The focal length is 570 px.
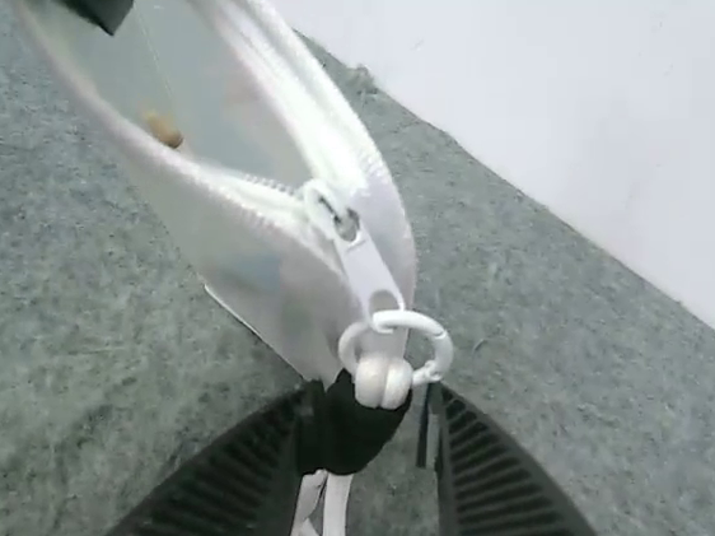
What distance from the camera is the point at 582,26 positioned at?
0.372 m

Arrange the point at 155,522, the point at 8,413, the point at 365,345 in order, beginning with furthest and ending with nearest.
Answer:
1. the point at 8,413
2. the point at 365,345
3. the point at 155,522

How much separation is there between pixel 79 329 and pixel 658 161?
35.8cm

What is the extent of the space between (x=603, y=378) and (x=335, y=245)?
27.1 cm

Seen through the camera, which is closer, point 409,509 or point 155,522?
point 155,522

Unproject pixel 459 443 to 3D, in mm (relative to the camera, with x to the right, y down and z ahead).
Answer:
(19, 33, 108)

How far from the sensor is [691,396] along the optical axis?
1.092 feet

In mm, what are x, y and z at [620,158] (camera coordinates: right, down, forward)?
(180, -75, 392)

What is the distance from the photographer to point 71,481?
0.743ft

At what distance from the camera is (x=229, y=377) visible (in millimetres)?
270

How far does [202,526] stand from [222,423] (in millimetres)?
177

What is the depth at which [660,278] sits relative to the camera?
405mm

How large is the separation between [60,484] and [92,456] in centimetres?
1.5

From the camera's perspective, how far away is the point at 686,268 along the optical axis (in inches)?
15.42

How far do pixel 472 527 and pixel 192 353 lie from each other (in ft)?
0.693

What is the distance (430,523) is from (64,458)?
0.501ft

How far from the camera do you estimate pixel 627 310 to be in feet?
1.225

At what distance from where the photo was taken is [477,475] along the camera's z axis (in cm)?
9.7

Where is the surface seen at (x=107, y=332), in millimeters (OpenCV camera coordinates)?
(-117, 30, 273)

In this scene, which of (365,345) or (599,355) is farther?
(599,355)

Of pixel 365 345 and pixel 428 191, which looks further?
pixel 428 191

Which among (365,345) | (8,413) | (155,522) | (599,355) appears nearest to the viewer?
(155,522)

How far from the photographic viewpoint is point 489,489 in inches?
3.69
